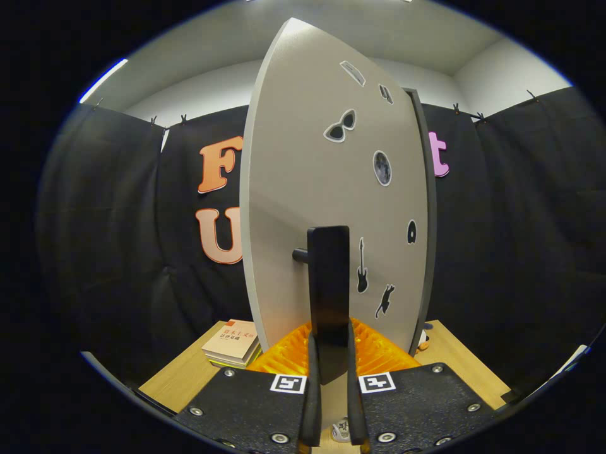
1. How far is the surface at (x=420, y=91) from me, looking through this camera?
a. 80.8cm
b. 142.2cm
a
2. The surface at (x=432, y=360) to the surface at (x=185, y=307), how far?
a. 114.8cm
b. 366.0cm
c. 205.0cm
a
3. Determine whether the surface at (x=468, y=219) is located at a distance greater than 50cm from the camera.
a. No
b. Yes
b
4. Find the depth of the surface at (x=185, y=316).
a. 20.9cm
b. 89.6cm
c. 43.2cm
b
